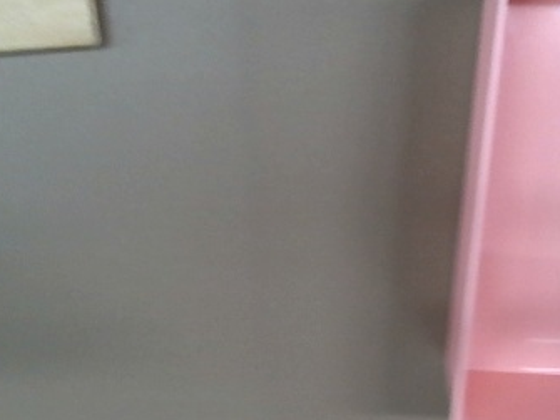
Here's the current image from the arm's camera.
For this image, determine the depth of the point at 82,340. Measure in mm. 558 millimeters.
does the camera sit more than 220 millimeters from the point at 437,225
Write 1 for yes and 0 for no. 1
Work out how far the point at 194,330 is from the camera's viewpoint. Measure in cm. 54.6 centimeters.
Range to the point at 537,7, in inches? 18.3 inches.
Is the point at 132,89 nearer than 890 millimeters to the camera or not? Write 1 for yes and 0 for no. 1
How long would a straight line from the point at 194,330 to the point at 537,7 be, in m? 0.365 meters.
